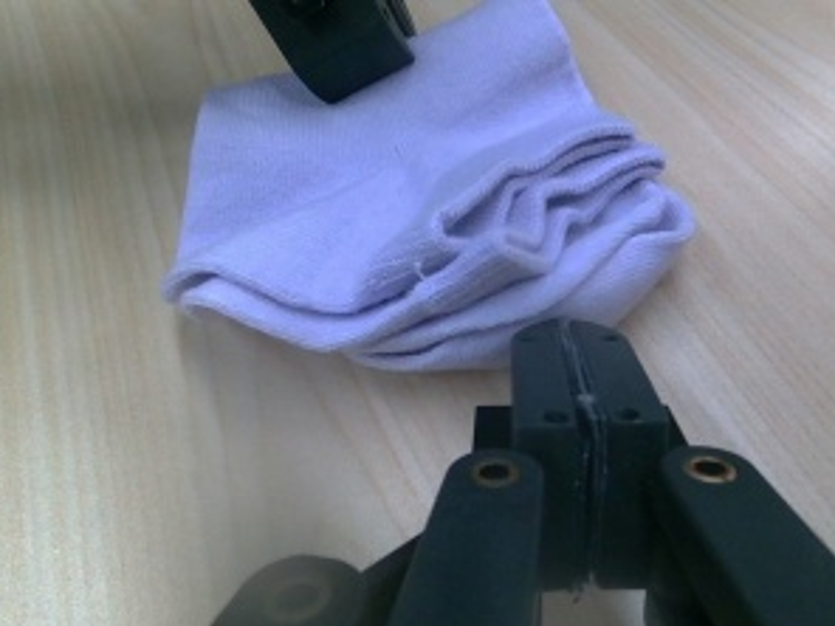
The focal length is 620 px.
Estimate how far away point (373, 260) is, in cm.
10.8
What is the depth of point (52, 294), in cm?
13.2
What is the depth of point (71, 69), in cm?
17.6
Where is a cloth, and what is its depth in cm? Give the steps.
Pixel: (438, 212)
Edge pixels: (165, 290), (634, 136)
Apparent size = sqrt((634 - 165)**2 + (290 - 136)**2) = 494 px
Real size ~ 9.1 cm
Depth = focal length * real size / apparent size = 620 * 9.1 / 494 = 11.4 cm
